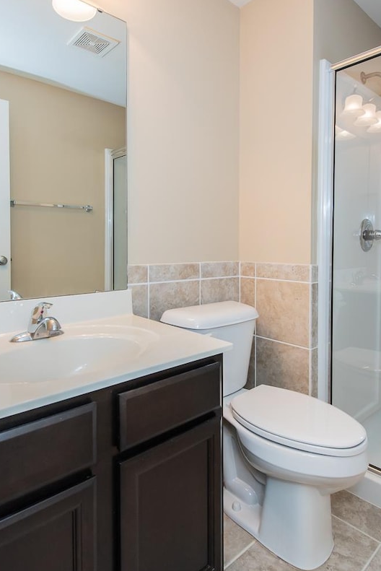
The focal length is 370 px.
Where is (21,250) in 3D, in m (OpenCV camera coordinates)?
(-0.57, -0.12, 1.24)

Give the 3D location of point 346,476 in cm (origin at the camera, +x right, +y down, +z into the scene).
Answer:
(48, 59, 114)

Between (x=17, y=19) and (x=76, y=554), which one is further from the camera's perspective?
(x=17, y=19)

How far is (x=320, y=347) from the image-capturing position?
174 cm

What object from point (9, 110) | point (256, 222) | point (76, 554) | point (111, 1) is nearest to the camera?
point (76, 554)

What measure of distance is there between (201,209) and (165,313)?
22.6 inches

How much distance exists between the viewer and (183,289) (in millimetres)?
1692

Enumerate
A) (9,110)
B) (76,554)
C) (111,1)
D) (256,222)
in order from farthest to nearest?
(256,222)
(111,1)
(9,110)
(76,554)

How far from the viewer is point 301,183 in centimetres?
167

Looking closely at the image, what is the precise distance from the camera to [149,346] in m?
1.07

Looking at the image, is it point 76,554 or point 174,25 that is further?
point 174,25

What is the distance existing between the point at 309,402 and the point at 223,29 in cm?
179

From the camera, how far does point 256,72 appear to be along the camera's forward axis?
1.84 meters

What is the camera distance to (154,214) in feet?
5.20

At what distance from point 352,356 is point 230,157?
4.02 ft

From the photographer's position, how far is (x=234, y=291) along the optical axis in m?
1.95

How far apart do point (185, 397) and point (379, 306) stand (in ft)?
5.39

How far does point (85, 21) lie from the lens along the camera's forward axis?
134cm

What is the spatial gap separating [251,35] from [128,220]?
1.20 meters

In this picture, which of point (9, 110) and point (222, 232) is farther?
point (222, 232)

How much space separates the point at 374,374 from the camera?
2138 millimetres

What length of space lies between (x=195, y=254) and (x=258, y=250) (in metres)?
0.35

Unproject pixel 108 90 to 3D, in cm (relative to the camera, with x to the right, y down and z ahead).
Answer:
(-31, -75, 141)
